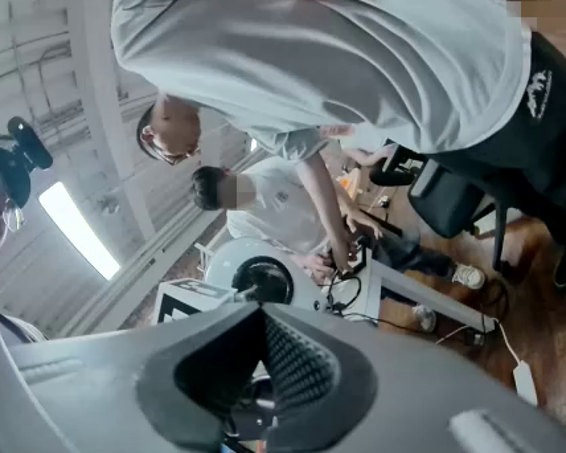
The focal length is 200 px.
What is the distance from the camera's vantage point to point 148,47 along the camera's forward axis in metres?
0.243

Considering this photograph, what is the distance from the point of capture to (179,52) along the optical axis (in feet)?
0.823

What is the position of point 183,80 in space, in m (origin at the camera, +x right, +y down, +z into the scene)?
(-0.203, -0.300, 0.317)

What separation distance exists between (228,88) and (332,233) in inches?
19.53

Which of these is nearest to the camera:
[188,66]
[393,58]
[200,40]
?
[393,58]

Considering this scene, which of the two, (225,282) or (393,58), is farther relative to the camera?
(225,282)

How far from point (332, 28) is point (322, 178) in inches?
15.89

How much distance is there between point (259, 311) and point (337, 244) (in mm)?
567

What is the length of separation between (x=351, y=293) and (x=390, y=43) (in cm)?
64.3

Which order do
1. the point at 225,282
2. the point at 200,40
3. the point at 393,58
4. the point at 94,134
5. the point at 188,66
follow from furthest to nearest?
1. the point at 94,134
2. the point at 225,282
3. the point at 188,66
4. the point at 200,40
5. the point at 393,58

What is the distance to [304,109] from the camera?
31.2cm

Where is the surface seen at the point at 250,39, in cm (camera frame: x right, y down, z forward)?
(-4.3, -27.7, 22.0)

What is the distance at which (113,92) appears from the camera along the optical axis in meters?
1.180

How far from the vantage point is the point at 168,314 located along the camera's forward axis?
15.4 cm

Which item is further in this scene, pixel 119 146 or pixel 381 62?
pixel 119 146

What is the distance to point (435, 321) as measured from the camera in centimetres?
97.8

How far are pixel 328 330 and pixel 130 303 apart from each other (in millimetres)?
3316

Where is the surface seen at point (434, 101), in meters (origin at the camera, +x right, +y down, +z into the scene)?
(0.219, -0.169, 0.215)

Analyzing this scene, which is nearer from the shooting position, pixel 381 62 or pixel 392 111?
pixel 381 62

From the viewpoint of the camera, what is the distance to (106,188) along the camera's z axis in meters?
1.778

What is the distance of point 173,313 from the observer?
153mm

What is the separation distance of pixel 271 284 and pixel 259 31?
0.630 metres

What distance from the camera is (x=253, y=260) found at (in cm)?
60.4
